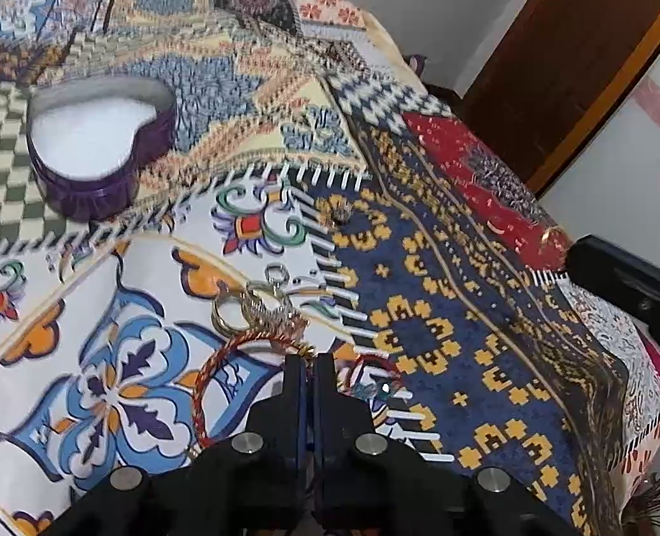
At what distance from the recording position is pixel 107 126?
20.0 cm

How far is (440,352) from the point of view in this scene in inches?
6.46

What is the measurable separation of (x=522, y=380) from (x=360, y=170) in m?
0.157

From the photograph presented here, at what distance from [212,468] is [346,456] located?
0.028 metres

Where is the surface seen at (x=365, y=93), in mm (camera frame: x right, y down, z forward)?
(33, -156, 325)

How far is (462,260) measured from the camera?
21.6cm

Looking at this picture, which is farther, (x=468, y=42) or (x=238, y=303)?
(x=468, y=42)

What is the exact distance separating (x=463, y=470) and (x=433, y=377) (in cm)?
4.2

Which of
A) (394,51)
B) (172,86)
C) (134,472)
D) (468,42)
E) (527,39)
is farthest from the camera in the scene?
(468,42)

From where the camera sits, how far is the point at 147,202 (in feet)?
0.671

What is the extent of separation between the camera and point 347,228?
20.3 centimetres

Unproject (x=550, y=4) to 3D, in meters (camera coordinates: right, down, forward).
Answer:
(1.160, -1.356, 1.441)

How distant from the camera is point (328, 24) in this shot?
58.9cm

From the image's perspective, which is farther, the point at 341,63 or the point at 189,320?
the point at 341,63

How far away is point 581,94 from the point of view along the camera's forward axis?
1.420 m

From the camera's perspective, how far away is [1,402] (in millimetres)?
112

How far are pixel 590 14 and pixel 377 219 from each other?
2.019 m

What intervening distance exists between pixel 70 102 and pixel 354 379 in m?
0.235

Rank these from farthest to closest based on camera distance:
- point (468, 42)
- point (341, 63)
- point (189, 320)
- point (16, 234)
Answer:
point (468, 42) → point (341, 63) → point (16, 234) → point (189, 320)

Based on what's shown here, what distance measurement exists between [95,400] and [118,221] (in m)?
0.111

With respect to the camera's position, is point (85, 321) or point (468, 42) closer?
point (85, 321)

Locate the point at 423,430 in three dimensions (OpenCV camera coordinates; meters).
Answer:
(0.035, 0.059, 0.132)

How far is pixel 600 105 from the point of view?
3.034 ft
